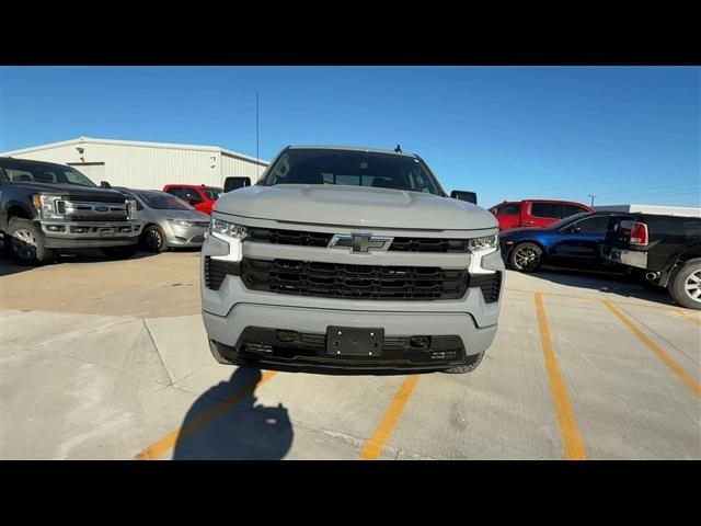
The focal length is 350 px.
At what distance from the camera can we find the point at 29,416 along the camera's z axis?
2.26 metres

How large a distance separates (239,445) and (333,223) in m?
1.44

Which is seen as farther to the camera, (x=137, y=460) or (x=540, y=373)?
(x=540, y=373)

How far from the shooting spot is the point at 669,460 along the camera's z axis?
2172mm

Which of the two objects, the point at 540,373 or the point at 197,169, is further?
the point at 197,169

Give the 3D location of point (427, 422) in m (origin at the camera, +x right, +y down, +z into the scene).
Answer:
(0.53, 1.10, 2.40)

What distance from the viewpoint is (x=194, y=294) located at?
17.2 feet

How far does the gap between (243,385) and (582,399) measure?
108 inches

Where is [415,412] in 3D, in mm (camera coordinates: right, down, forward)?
(472, 1083, 2510)

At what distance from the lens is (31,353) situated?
3.12 meters

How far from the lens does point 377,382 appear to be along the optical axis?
2895mm

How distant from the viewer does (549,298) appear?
5949 mm

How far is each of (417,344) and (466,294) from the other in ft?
1.45

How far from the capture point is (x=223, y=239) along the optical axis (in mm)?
2092

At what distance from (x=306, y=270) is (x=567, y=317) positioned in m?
4.54

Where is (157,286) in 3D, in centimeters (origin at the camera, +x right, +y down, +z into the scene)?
(-315, 38, 564)

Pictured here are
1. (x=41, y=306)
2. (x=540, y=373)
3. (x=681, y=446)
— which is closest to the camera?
(x=681, y=446)

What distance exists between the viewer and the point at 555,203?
11.3 metres

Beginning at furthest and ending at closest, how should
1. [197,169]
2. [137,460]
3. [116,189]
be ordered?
[197,169]
[116,189]
[137,460]

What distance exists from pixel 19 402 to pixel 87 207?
5411 mm

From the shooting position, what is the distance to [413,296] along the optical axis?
2.09m

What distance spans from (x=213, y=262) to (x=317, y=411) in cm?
126
